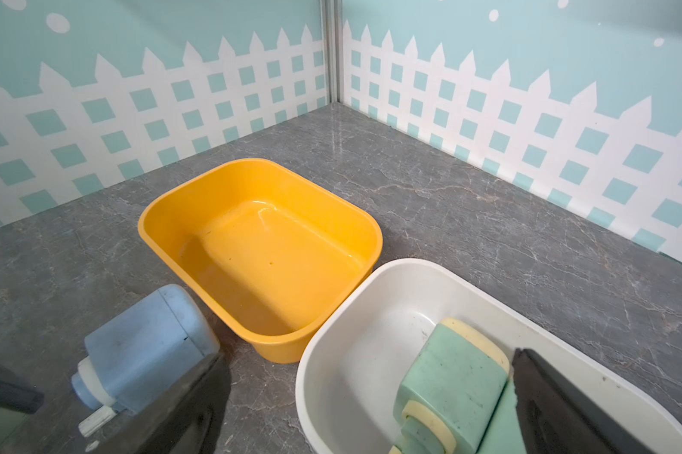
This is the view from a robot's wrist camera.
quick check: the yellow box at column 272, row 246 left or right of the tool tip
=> left
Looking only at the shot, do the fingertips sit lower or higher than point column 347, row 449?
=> higher
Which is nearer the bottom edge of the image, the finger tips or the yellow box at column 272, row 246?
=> the finger tips
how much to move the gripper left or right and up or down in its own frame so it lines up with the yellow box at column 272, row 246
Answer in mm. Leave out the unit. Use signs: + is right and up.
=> (-122, -110)
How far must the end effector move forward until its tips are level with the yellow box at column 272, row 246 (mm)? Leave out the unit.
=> 240
